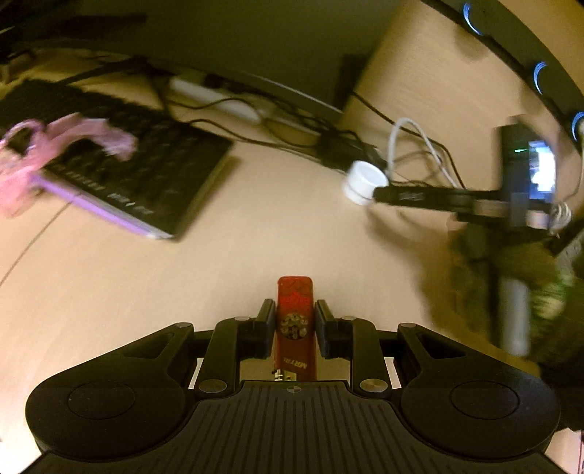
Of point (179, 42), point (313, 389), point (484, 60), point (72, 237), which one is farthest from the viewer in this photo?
point (484, 60)

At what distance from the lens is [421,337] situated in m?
0.081

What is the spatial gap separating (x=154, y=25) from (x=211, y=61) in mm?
107

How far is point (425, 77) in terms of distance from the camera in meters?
0.342

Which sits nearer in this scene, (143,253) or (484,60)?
(143,253)

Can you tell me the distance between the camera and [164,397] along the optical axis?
5.3cm

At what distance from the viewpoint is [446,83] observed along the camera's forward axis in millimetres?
335

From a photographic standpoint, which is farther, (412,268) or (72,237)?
(412,268)

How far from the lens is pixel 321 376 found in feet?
0.668

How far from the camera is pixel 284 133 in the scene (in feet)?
1.349

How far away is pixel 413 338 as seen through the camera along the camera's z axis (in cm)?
7.9

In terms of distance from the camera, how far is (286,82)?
27.6 centimetres

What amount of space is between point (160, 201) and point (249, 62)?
192mm

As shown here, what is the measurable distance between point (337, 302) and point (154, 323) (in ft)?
0.540

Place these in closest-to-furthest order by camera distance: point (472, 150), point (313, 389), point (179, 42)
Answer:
point (313, 389) < point (179, 42) < point (472, 150)

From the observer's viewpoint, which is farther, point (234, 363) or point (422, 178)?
point (422, 178)

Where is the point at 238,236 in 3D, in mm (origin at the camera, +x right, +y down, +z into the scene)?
(-52, -4, 262)

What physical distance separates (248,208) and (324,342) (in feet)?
0.699

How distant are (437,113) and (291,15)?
0.950ft

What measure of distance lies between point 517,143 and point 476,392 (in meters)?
0.201

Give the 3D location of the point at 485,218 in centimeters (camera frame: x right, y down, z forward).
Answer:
(15.7, -1.8, 18.4)

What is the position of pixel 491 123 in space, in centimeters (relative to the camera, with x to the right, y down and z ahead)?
(34.4, -20.3, 34.9)

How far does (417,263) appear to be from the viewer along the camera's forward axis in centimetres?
33.7
